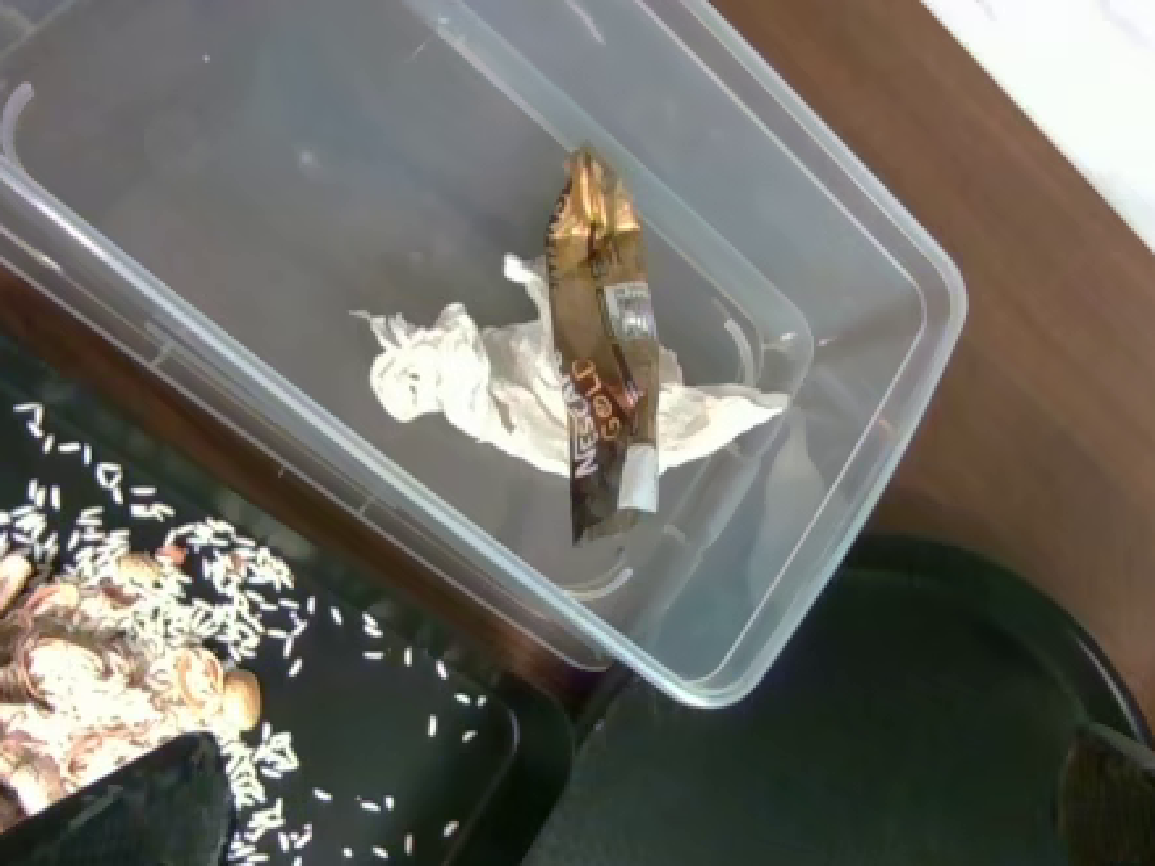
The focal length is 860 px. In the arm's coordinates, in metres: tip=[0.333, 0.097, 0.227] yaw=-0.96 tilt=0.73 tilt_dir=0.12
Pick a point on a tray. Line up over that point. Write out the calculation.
Tray: at (476, 775)
Going straight down, the gripper lands at: (395, 668)
Offset right in the image ≈ 0.032 m
Offset up in the image ≈ -0.040 m
Image right, in the arm's axes = (cos(yaw), sin(yaw)) = (cos(-0.96), sin(-0.96)) = (0.574, -0.819)
Image up, in the arm's axes = (-sin(yaw), cos(yaw)) = (0.819, 0.574)
Move = offset right × image right + offset up × image up = 0.032 × (0.574, -0.819) + (-0.040) × (0.819, 0.574) = (-0.014, -0.049) m
Goal = tip + move = (0.333, 0.097) + (-0.014, -0.049) = (0.319, 0.048) m
Distance to move = √((-0.014)² + (-0.049)²) = 0.051 m
Lined up to begin with (within 0.02 m)? 0.051 ≥ 0.02, so no
